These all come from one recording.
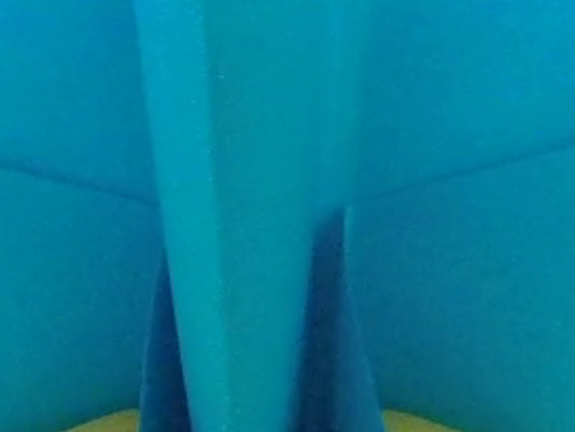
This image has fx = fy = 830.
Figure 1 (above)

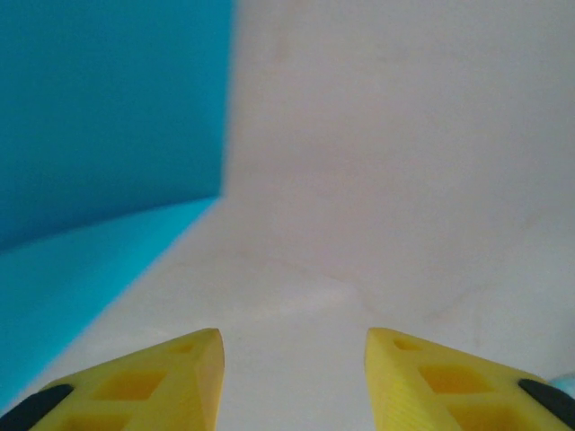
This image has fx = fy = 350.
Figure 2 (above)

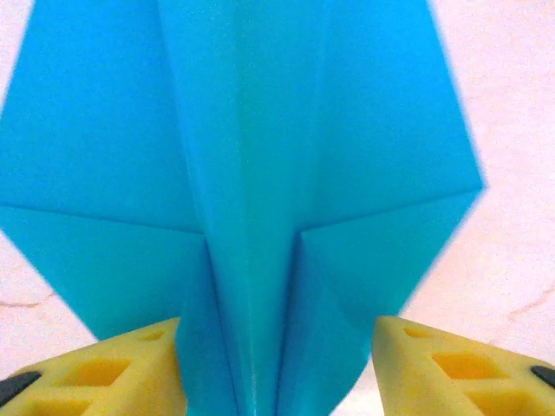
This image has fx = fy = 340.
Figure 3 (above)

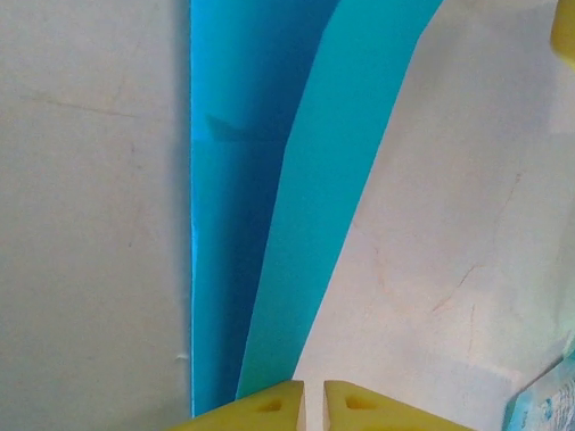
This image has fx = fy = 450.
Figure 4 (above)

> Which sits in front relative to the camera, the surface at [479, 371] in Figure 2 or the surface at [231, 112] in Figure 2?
The surface at [479, 371] in Figure 2 is closer to the camera.
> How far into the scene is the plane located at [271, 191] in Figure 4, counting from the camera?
8.8 cm from the camera.
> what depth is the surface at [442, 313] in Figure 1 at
Estimated at 9.9 cm.
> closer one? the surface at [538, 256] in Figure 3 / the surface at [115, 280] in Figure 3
Should be the surface at [115, 280] in Figure 3.
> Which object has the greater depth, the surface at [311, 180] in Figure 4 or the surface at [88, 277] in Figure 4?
The surface at [311, 180] in Figure 4, I'd say.
